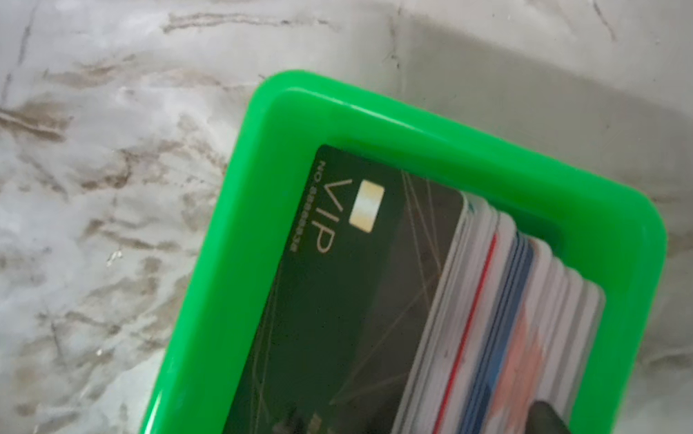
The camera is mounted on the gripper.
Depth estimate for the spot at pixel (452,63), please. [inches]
5.4 inches
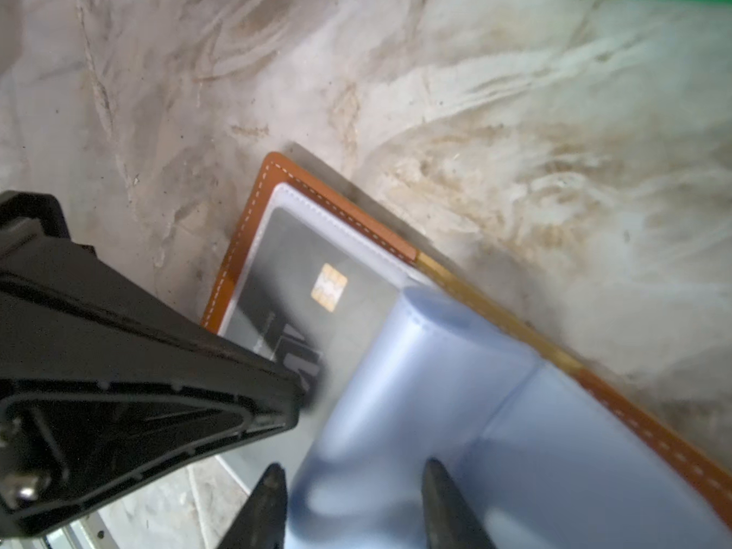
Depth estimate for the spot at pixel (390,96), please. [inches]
4.1 inches
